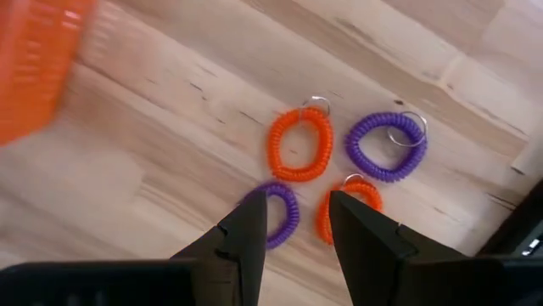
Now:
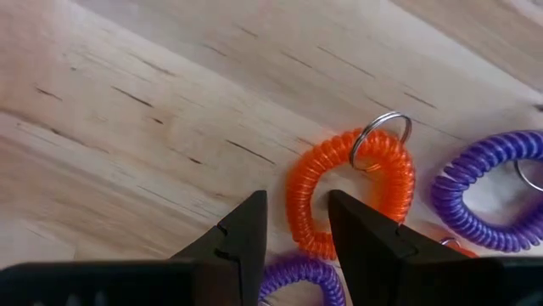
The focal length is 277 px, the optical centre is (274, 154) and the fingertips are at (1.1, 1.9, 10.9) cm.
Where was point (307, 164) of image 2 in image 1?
[277, 125]
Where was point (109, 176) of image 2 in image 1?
[173, 127]
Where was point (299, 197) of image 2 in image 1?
[273, 145]
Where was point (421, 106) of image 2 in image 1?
[336, 97]
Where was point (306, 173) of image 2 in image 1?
[277, 131]
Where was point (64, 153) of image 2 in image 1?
[151, 112]
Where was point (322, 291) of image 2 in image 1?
[285, 203]
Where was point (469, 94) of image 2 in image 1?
[359, 92]
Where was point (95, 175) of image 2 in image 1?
[166, 126]
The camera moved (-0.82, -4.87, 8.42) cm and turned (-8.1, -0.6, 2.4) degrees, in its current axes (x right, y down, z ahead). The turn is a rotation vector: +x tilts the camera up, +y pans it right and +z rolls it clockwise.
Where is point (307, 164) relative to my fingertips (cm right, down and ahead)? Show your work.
In image 1: (277, 125)
Lens distortion: small
With the camera's turn undone = (277, 125) rotated by (8.1, 0.6, -2.4) degrees = (278, 84)
Disparity in y = 84 − 164 = -80 px
Pixels from centre = 84 − 154 = -70 px
Depth = (focal length × move down − pixels from centre × move ahead) / disparity = (277 × (-4.87) − (-70) × 8.42) / (-80) = (-1348.99 − (-589.4)) / (-80) = -759.59 / (-80) = 9.5 cm
Right of the camera = (x − centre x) × depth / focal length = (307 − 274) × 9.5 / 277 = 1.1 cm
Down from the camera = (y − centre y) × depth / focal length = (164 − 154) × 9.5 / 277 = 0.3 cm
From the fingertips = (right, down, depth) − fingertips = (1.1, 0.3, 9.5) − (1.1, 1.9, 10.9) = (0.0, -1.6, -1.4) cm
If I closed now, would that point be between the fingertips? no
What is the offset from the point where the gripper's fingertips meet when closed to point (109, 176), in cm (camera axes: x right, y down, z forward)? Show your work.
In image 1: (173, 127)
Lens distortion: small
With the camera's turn undone = (173, 127) rotated by (8.1, 0.6, -2.4) degrees = (172, 91)
Disparity in y = 91 − 176 = -85 px
Pixels from centre = 91 − 154 = -63 px
Depth = (focal length × move down − pixels from centre × move ahead) / disparity = (277 × (-4.87) − (-63) × 8.42) / (-85) = (-1348.99 − (-530.46)) / (-85) = -818.53 / (-85) = 9.6 cm
Right of the camera = (x − centre x) × depth / focal length = (109 − 274) × 9.6 / 277 = -5.7 cm
Down from the camera = (y − centre y) × depth / focal length = (176 − 154) × 9.6 / 277 = 0.8 cm
From the fingertips = (right, down, depth) − fingertips = (-5.7, 0.8, 9.6) − (1.1, 1.9, 10.9) = (-6.8, -1.1, -1.3) cm
If I closed now, would that point be between the fingertips? no
